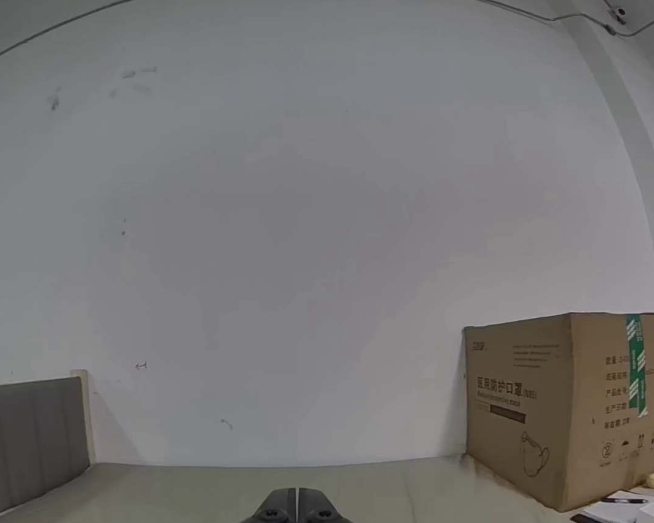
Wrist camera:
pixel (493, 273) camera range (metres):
1.36
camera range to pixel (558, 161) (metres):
1.55
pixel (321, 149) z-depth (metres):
1.43
